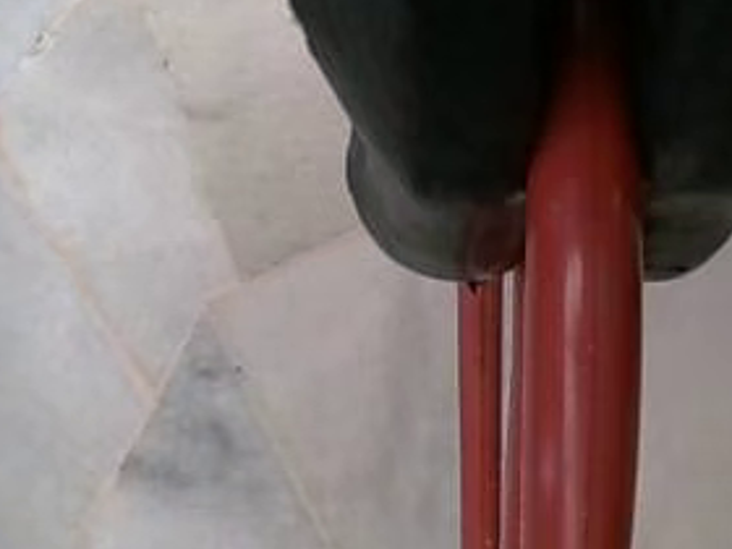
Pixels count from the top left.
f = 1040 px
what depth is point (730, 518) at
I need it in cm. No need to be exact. 60 cm
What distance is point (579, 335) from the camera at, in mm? 64 mm
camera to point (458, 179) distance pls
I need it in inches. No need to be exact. 3 in
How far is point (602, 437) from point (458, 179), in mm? 20 mm
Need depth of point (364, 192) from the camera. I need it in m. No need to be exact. 0.09 m
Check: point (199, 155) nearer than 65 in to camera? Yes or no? yes
